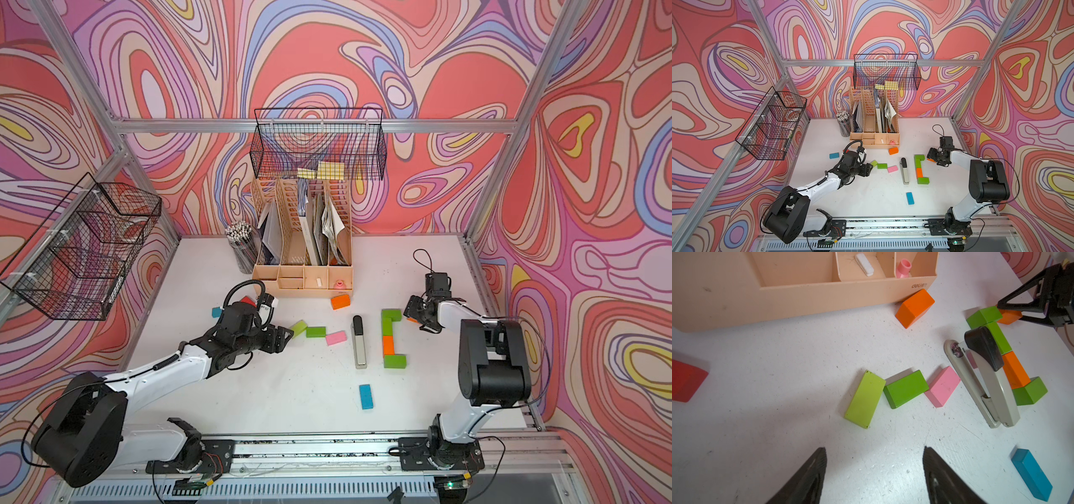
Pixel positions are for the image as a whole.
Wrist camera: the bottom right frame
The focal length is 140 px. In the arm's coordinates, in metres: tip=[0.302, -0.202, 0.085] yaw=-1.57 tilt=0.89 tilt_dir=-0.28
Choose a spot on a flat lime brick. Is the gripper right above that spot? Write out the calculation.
Flat lime brick: at (865, 399)
Going straight down, the gripper lands at: (854, 447)
Offset right in the picture ≈ 0.008 m
Offset up in the picture ≈ 0.048 m
Picture right, in the arm's axes = (cos(yaw), sin(yaw)) = (cos(-1.57), sin(-1.57)) = (0.001, -1.000)
Picture up, in the arm's axes = (-sin(yaw), cos(yaw)) = (1.000, 0.001)
Move = offset right * picture right + offset up * picture up = 0.008 * (0.001, -1.000) + 0.048 * (1.000, 0.001) = (0.048, -0.008) m
Target = tip + move = (0.302, -0.202) + (0.048, -0.008) = (0.350, -0.210) m
Distance to move = sqrt(0.048^2 + (-0.008)^2) = 0.049 m
Lined up (within 0.02 m)? 0.049 >= 0.02, so no
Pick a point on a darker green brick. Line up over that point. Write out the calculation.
Darker green brick: at (906, 389)
Going straight down, the gripper lands at: (854, 447)
Offset right in the picture ≈ 0.062 m
Offset up in the picture ≈ 0.064 m
Picture right, in the arm's axes = (cos(yaw), sin(yaw)) = (cos(-1.57), sin(-1.57)) = (0.001, -1.000)
Picture up, in the arm's axes = (-sin(yaw), cos(yaw)) = (1.000, 0.001)
Move = offset right * picture right + offset up * picture up = 0.062 * (0.001, -1.000) + 0.064 * (1.000, 0.001) = (0.064, -0.062) m
Target = tip + move = (0.302, -0.202) + (0.064, -0.062) = (0.366, -0.264) m
Distance to move = sqrt(0.064^2 + (-0.062)^2) = 0.089 m
Already lined up (within 0.02 m)? 0.089 >= 0.02, so no
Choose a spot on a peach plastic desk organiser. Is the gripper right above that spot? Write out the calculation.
Peach plastic desk organiser: at (802, 296)
Going straight down, the gripper lands at: (854, 447)
Offset right in the picture ≈ -0.071 m
Offset up in the picture ≈ 0.145 m
Picture right, in the arm's axes = (cos(yaw), sin(yaw)) = (cos(-1.57), sin(-1.57)) = (0.001, -1.000)
Picture up, in the arm's axes = (-sin(yaw), cos(yaw)) = (1.000, 0.001)
Move = offset right * picture right + offset up * picture up = -0.071 * (0.001, -1.000) + 0.145 * (1.000, 0.001) = (0.145, 0.071) m
Target = tip + move = (0.302, -0.202) + (0.145, 0.071) = (0.447, -0.131) m
Distance to move = sqrt(0.145^2 + 0.071^2) = 0.161 m
Lined up (within 0.02 m)? 0.161 >= 0.02, so no
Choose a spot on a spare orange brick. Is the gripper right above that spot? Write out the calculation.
Spare orange brick: at (915, 307)
Going straight down, the gripper lands at: (854, 447)
Offset right in the picture ≈ 0.078 m
Offset up in the picture ≈ 0.180 m
Picture right, in the arm's axes = (cos(yaw), sin(yaw)) = (cos(-1.57), sin(-1.57)) = (0.001, -1.000)
Picture up, in the arm's axes = (-sin(yaw), cos(yaw)) = (1.000, 0.001)
Move = offset right * picture right + offset up * picture up = 0.078 * (0.001, -1.000) + 0.180 * (1.000, 0.001) = (0.180, -0.078) m
Target = tip + move = (0.302, -0.202) + (0.180, -0.078) = (0.482, -0.280) m
Distance to move = sqrt(0.180^2 + (-0.078)^2) = 0.196 m
Lined up (within 0.02 m)? 0.196 >= 0.02, so no
